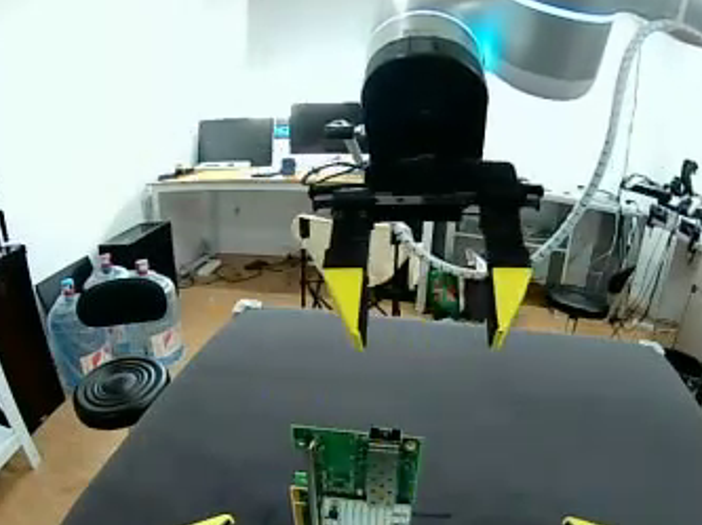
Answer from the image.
Which of the spot at column 281, row 104 or the spot at column 568, row 129 is the shorter distance from the camera?

spot at column 568, row 129

Estimate the real-world distance between the spot at column 140, row 127 and the spot at column 205, row 201. (Unit: metres) Number only.

0.90

Please tell me the depth of the spot at column 300, row 93 as seen from the camera. (Unit: metres) Number only.

3.03

